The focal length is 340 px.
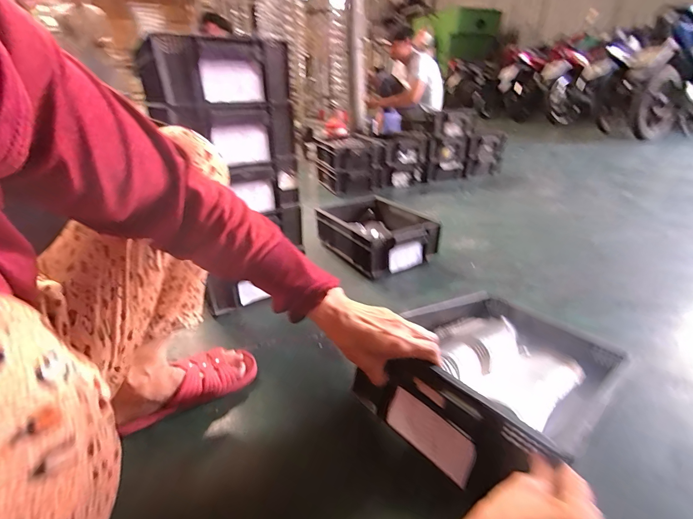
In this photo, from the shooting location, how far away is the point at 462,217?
54.51 inches

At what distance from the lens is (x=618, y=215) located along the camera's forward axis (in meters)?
1.40

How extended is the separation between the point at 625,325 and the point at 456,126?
1320 millimetres

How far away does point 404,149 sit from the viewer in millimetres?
1712

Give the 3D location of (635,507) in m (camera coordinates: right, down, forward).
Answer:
(0.358, 0.308, 0.426)

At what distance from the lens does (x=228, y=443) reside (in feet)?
1.66

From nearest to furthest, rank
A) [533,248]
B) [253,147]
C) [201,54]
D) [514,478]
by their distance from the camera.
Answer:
[514,478] → [201,54] → [253,147] → [533,248]

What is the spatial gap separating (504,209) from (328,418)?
124.0 cm

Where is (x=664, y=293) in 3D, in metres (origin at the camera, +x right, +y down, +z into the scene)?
(0.785, 0.084, 0.849)

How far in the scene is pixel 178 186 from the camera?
12.69 inches

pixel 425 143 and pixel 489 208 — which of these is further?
pixel 425 143

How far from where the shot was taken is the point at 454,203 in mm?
1560

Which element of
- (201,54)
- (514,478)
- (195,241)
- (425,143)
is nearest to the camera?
(514,478)

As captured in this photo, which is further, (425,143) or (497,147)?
(497,147)

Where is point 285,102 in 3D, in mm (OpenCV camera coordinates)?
(-122, -313, 685)

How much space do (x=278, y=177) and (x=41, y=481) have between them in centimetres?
69.3

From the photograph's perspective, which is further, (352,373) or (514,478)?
(352,373)

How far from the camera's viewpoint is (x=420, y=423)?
0.40m

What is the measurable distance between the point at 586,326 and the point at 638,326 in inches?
3.61

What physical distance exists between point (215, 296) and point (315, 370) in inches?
11.52

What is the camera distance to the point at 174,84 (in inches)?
23.43

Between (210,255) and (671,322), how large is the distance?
934mm

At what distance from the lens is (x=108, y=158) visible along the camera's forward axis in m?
0.26
